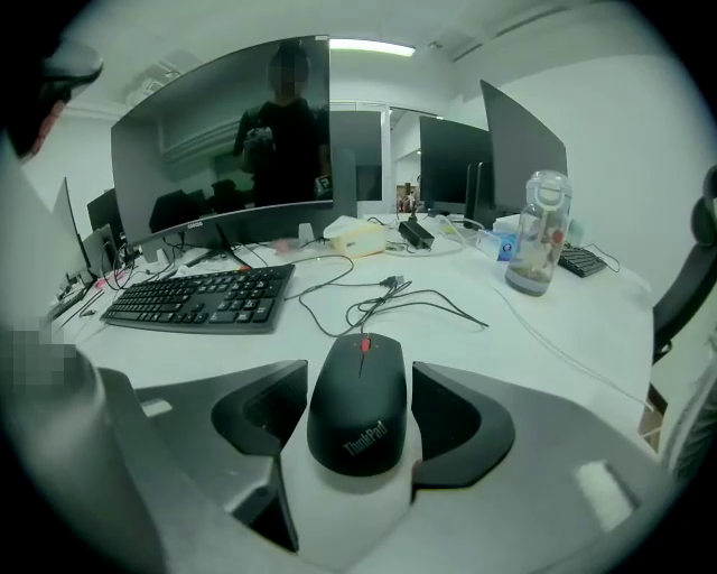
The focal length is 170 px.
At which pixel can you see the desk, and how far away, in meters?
(472, 348), 0.135 meters

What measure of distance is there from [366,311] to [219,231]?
472 mm

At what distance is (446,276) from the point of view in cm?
26.5

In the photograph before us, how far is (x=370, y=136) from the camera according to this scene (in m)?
0.524

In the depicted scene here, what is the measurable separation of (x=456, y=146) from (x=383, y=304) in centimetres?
77.2

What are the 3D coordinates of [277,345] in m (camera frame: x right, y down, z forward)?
(-0.077, 0.061, 0.144)

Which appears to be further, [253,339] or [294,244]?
[294,244]

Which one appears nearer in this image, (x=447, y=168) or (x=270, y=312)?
(x=270, y=312)

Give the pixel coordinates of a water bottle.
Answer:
[536,233]

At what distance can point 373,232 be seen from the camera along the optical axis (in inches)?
13.34

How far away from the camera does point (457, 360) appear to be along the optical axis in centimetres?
12.5

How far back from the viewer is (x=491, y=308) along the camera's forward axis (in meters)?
0.182

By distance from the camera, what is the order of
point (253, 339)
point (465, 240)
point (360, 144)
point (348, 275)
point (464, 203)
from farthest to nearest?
1. point (464, 203)
2. point (360, 144)
3. point (465, 240)
4. point (348, 275)
5. point (253, 339)

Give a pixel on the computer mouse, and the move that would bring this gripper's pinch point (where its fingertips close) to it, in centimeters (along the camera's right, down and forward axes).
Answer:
(360,409), offset (0.7, 1.6, -2.9)

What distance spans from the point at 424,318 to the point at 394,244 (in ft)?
0.910

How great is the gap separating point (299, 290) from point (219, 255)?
32.5cm

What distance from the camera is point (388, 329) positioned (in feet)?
0.544

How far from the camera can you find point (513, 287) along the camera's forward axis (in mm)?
223

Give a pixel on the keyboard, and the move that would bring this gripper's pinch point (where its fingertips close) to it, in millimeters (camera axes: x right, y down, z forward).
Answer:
[202, 297], offset (-204, -31, 71)

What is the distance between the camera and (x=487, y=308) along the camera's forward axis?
0.601 ft

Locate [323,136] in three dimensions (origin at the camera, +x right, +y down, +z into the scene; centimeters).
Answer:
(-6.6, -26.3, 24.8)
